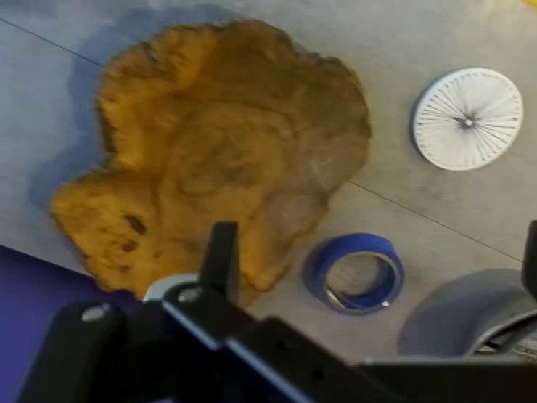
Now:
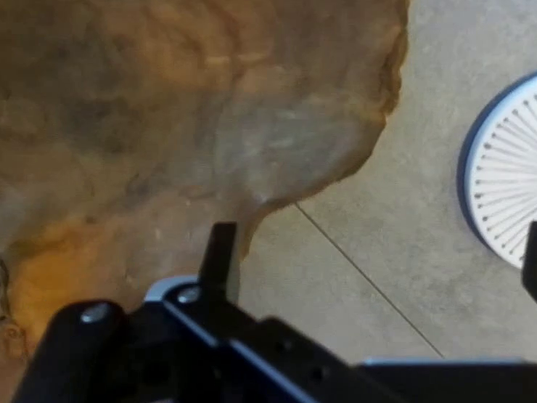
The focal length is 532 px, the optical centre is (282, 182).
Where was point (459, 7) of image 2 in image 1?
[387, 67]
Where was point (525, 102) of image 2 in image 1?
[430, 99]
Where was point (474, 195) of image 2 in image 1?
[421, 146]
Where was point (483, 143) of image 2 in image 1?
[417, 122]
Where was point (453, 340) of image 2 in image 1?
[434, 211]
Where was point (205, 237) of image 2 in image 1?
[308, 210]
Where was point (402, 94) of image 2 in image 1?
[373, 112]
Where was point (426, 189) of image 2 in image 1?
[398, 149]
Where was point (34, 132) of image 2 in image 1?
[212, 188]
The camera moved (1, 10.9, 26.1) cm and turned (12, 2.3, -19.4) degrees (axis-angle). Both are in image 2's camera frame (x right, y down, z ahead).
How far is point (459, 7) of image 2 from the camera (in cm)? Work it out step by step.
In image 1: (387, 67)
Lens distortion: small
Corrected for the turn = (387, 67) rotated by (-12, -2.3, 19.4) degrees = (377, 215)
Disparity in y = 215 - 7 = 208 px
Pixels from centre = 215 - 182 = 33 px
Depth = (focal length × move down - pixels from centre × move ahead) / disparity = (532 × 10.9 - 33 × 26.1) / 208 = (5798.8 - 861.3) / 208 = 4937.5 / 208 = 23.7 cm
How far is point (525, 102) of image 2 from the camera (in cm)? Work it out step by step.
In image 1: (430, 99)
Lens distortion: small
Corrected for the turn = (430, 99) rotated by (-12, -2.3, 19.4) degrees = (408, 259)
Disparity in y = 259 - 102 = 157 px
Pixels from centre = 259 - 182 = 77 px
Depth = (focal length × move down - pixels from centre × move ahead) / disparity = (532 × 10.9 - 77 × 26.1) / 157 = (5798.8 - 2009.7) / 157 = 3789.1 / 157 = 24.1 cm
